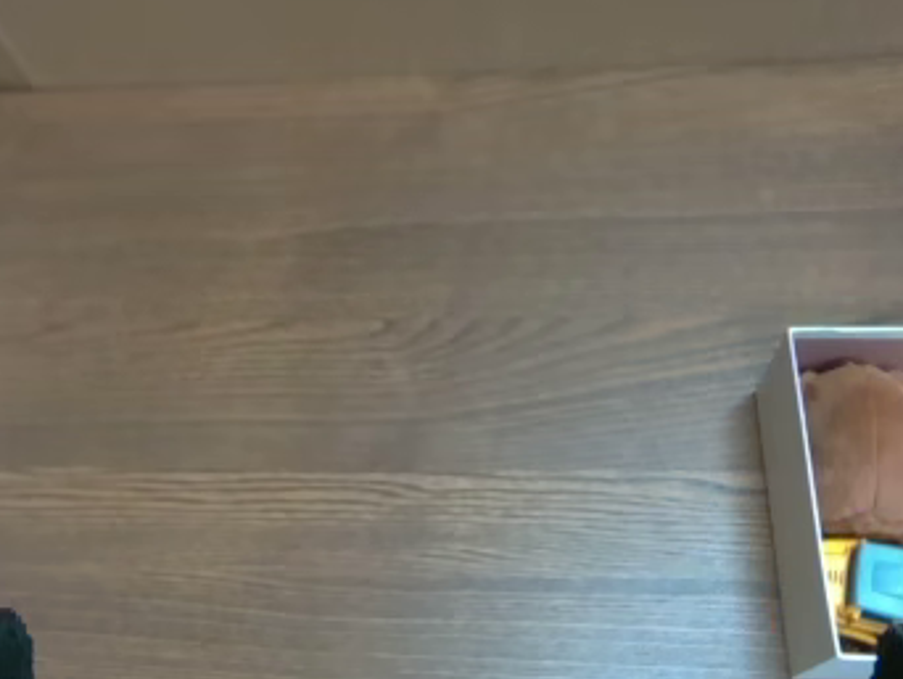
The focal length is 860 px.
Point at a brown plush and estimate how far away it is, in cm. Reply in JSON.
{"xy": [872, 471], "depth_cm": 47.9}
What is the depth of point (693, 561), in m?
0.546
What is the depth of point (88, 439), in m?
0.616
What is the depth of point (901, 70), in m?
0.717
